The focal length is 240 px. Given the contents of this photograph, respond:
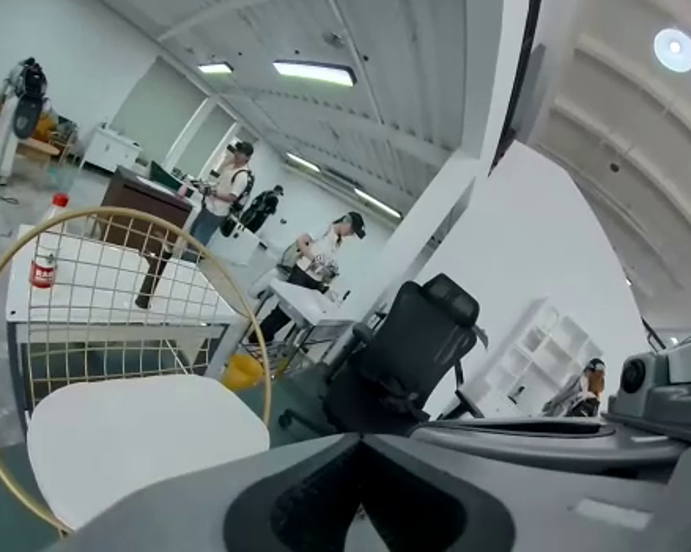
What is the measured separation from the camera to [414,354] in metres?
1.110

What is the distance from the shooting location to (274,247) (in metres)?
5.292

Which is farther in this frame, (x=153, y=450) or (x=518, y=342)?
(x=518, y=342)

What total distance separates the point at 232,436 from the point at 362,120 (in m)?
3.517

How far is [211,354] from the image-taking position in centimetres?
78.9

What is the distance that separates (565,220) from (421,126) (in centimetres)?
205.5

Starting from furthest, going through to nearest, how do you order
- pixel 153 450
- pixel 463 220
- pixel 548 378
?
pixel 463 220
pixel 548 378
pixel 153 450

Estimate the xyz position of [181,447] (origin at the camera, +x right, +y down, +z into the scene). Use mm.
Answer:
(-263, 256, 269)

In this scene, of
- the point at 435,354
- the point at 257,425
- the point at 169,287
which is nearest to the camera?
the point at 257,425

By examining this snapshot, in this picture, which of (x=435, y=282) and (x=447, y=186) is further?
(x=447, y=186)

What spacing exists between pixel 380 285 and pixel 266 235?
422.9 centimetres

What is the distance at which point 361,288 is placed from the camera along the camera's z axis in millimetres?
1977

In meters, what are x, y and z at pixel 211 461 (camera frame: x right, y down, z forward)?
(-0.217, 0.282, 0.275)

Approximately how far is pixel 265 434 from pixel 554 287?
3.141 m

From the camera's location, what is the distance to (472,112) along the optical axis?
148.5 cm

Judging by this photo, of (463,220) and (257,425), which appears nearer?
(257,425)

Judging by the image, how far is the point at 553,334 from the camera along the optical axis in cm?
197.6

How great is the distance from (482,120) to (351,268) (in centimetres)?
378.1

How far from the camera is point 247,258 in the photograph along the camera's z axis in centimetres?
409.6

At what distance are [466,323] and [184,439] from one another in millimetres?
1219

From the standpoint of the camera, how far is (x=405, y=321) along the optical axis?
116.3 centimetres

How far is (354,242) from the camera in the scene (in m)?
5.151

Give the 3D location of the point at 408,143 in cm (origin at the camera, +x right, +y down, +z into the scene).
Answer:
(71.9, -158.1, 266.3)
